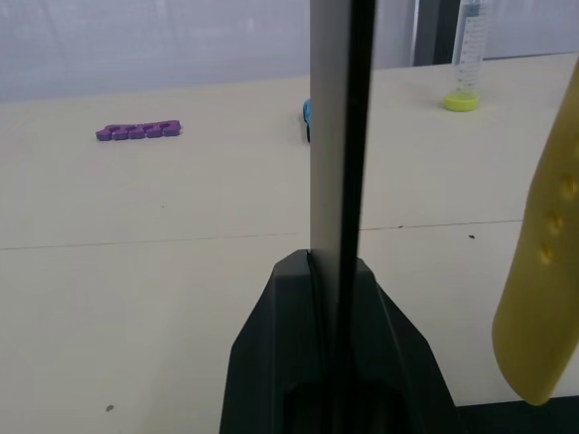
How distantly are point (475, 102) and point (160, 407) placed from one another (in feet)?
1.345

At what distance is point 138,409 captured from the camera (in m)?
0.160

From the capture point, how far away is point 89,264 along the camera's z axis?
9.68 inches

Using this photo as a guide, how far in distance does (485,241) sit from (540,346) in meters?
0.176

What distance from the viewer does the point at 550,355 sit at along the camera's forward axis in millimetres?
71

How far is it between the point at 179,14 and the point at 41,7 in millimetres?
243

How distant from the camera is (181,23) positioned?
0.707 metres

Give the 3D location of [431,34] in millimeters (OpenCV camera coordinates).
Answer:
(249, -321, 688)

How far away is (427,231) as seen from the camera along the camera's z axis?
24.8 centimetres

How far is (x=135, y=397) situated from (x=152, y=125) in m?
0.344

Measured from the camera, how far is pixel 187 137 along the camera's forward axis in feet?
1.386

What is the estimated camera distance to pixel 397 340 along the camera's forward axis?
69 mm

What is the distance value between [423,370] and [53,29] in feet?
2.849

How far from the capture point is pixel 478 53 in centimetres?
39.9

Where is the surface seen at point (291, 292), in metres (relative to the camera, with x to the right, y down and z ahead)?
(0.000, 0.014, 0.074)

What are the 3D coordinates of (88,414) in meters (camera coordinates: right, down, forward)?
(-0.084, 0.082, 0.159)

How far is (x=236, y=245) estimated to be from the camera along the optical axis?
0.252 m

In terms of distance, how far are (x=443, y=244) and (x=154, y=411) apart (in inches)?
7.02
